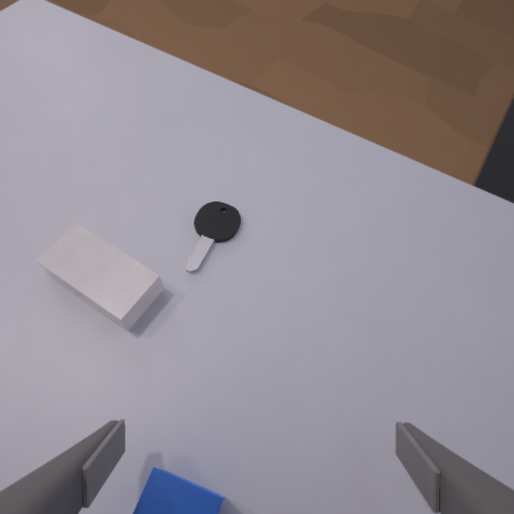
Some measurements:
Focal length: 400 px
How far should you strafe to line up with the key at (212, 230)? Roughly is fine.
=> Left 3 cm.
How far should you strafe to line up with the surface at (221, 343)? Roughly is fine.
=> Left 2 cm.
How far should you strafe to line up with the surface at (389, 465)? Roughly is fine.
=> Right 6 cm.
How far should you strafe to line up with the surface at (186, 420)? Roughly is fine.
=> Left 3 cm.
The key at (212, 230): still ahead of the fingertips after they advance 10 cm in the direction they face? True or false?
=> False.
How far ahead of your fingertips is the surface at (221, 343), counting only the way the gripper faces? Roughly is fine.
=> 5 cm.
